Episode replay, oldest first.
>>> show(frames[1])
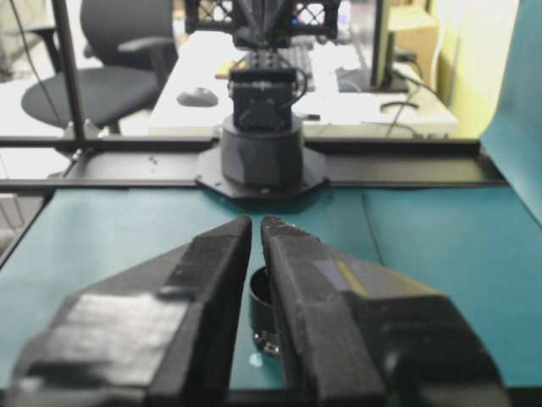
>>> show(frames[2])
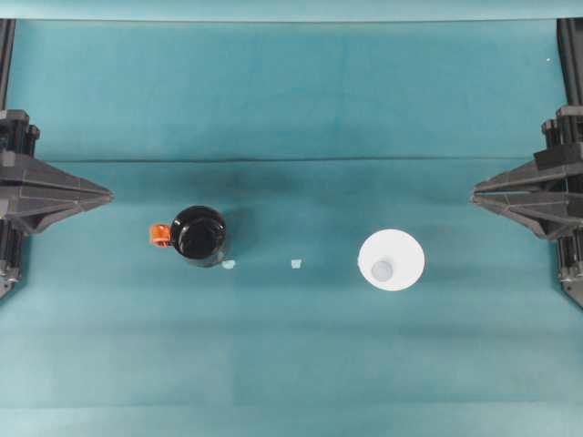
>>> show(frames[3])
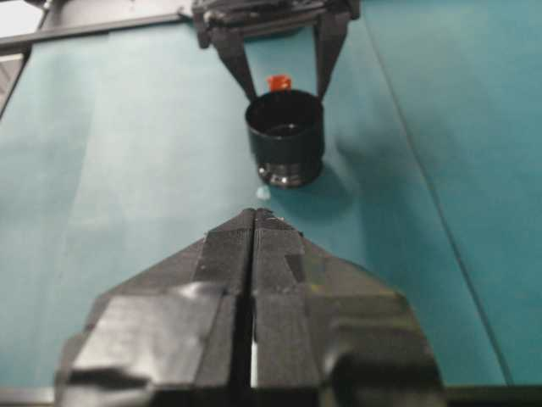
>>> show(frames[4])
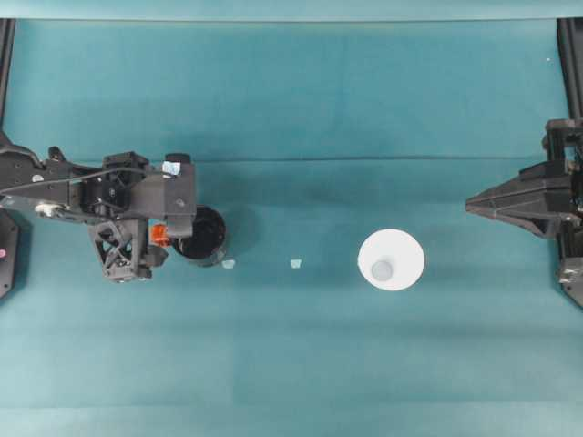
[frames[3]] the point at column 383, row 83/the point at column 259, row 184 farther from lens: the point at column 383, row 83
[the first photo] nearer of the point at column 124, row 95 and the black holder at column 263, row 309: the black holder at column 263, row 309
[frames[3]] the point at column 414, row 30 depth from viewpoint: 68 centimeters
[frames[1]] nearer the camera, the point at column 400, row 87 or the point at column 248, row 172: the point at column 248, row 172
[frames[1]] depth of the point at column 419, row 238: 71 centimeters
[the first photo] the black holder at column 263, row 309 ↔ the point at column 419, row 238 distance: 32 centimeters
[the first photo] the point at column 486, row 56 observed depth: 177 centimeters
